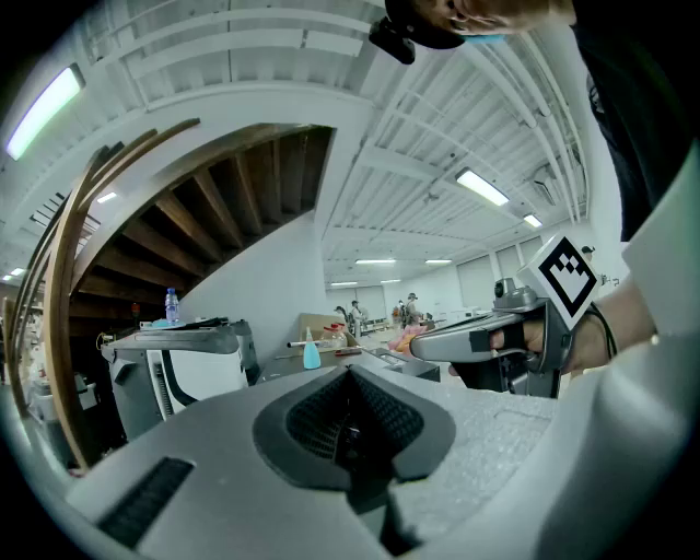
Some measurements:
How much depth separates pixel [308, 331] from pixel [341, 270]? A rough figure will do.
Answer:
3.9 metres
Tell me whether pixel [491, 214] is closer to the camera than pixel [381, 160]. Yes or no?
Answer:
no
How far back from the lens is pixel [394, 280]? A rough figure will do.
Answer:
5.9 metres
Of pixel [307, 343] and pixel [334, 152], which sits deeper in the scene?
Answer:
pixel [334, 152]
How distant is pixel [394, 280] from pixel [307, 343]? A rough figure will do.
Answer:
5.4 metres
